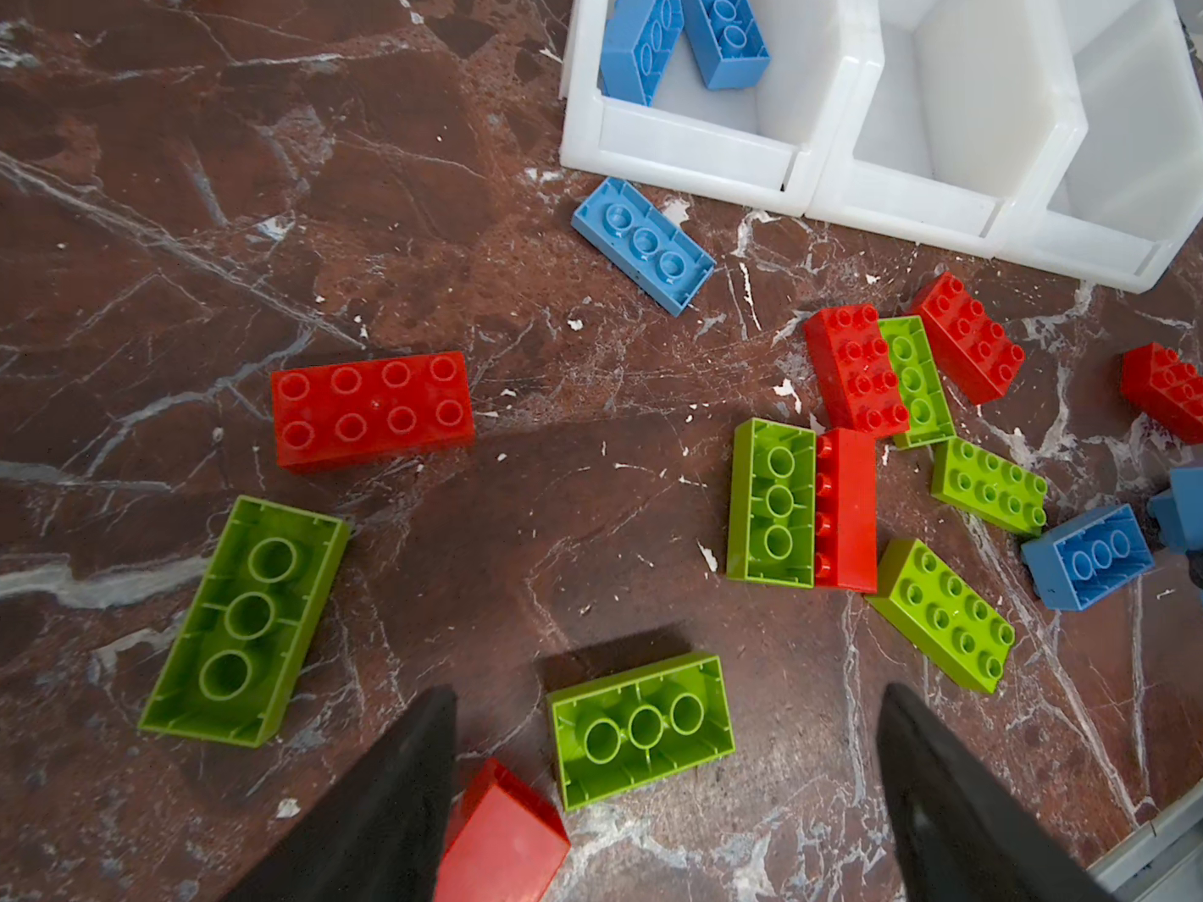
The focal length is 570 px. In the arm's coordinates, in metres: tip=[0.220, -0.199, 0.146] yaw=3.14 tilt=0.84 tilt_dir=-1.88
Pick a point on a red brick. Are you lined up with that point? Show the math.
Red brick: at (501, 846)
Going straight down, the gripper lands at: (542, 654)
Gap right in the picture ~ -0.014 m
Gap up in the picture ~ -0.048 m
Picture right, in the arm's axes = (cos(yaw), sin(yaw)) = (cos(3.14), sin(3.14)) = (-1.000, 0.002)
Picture up, in the arm's axes = (-sin(yaw), cos(yaw)) = (-0.002, -1.000)
Move = gap right * picture right + gap up * picture up = -0.014 * (-1.000, 0.002) + (-0.048) * (-0.002, -1.000) = (0.014, 0.048) m
Goal = tip + move = (0.220, -0.199) + (0.014, 0.048) = (0.234, -0.151) m
Length of the move = sqrt(0.014**2 + 0.048**2) = 0.050 m
Lined up (within 0.02 m)? 0.050 >= 0.02, so no
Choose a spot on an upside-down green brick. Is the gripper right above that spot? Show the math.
Upside-down green brick: at (644, 727)
Going straight down, the gripper lands at: (542, 654)
Gap right in the picture ~ 0.036 m
Gap up in the picture ~ -0.024 m
Picture right, in the arm's axes = (cos(yaw), sin(yaw)) = (cos(3.14), sin(3.14)) = (-1.000, 0.002)
Picture up, in the arm's axes = (-sin(yaw), cos(yaw)) = (-0.002, -1.000)
Move = gap right * picture right + gap up * picture up = 0.036 * (-1.000, 0.002) + (-0.024) * (-0.002, -1.000) = (-0.036, 0.024) m
Goal = tip + move = (0.220, -0.199) + (-0.036, 0.024) = (0.184, -0.175) m
Length of the move = sqrt((-0.036)**2 + 0.024**2) = 0.043 m
Lined up (within 0.02 m)? 0.043 >= 0.02, so no
